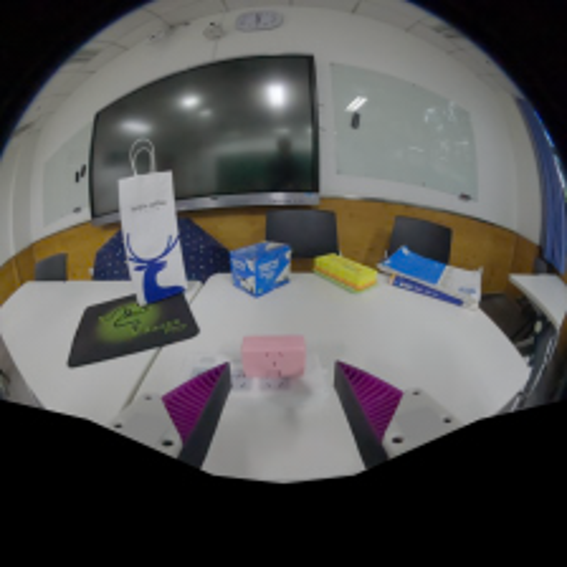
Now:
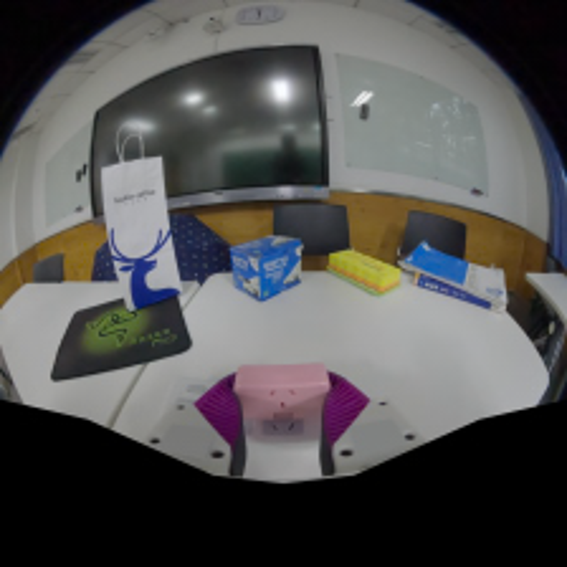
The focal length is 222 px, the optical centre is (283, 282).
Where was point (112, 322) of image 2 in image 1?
[125, 315]
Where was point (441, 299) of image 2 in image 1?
[414, 297]
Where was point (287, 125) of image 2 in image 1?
[281, 131]
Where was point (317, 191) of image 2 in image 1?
[308, 197]
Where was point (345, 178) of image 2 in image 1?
[335, 185]
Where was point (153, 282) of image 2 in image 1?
[162, 280]
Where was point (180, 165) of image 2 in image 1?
[178, 170]
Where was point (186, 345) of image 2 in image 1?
[194, 332]
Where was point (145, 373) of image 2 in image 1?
[160, 355]
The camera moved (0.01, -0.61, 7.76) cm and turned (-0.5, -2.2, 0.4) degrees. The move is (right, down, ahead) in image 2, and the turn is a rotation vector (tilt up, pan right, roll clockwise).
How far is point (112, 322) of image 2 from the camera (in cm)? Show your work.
In image 1: (125, 315)
Lens distortion: too large to triangulate
Depth ≈ 32.8 cm
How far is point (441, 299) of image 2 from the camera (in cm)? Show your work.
In image 1: (414, 297)
Lens distortion: too large to triangulate
Depth ≈ 37.9 cm
